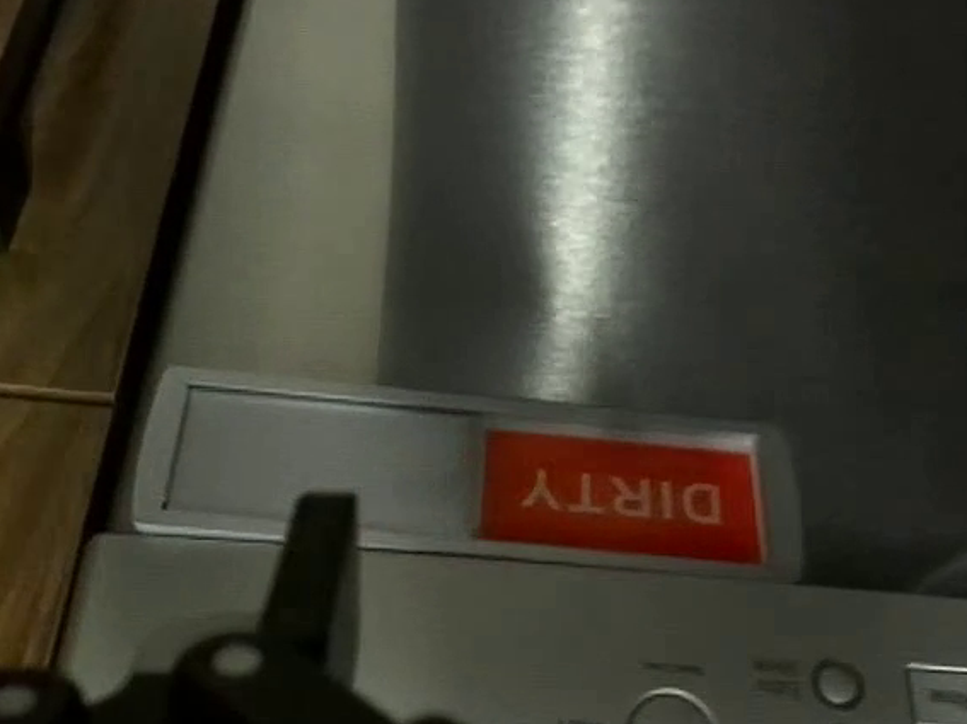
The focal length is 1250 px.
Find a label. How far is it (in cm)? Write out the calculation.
Pixel: (609, 494)
Edges: (485, 484), (757, 508)
Size in pixels = sqrt((757 - 485)^2 + (508 - 484)^2) = 273 px
True size ≈ 7.4 cm
Distance from the camera = focal length * true size / size in pixels = 1250 * 7.4 / 273 = 33.9 cm
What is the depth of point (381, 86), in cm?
42.7
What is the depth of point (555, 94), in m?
0.434
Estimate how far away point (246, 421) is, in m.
0.337
